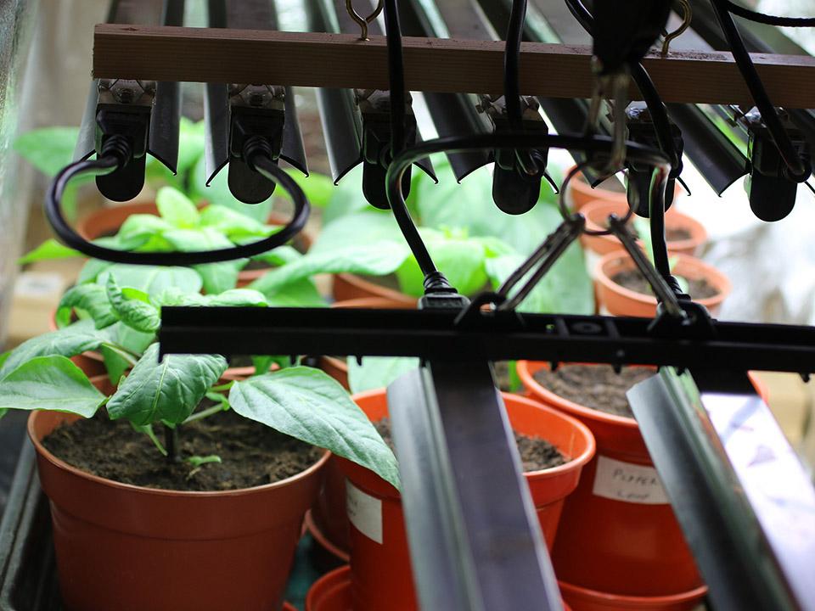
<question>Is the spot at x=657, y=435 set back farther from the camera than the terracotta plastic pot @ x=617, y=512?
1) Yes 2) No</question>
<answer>2</answer>
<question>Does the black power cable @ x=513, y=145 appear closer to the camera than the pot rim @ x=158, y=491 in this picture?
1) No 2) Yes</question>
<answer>2</answer>
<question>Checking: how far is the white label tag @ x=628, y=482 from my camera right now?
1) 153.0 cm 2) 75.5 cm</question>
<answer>2</answer>
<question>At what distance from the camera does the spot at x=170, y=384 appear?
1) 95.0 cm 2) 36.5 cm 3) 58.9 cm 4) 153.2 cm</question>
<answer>3</answer>
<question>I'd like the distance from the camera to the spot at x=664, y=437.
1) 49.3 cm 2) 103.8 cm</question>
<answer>1</answer>
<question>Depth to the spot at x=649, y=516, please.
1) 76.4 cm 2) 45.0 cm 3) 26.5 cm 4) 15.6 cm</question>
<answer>1</answer>
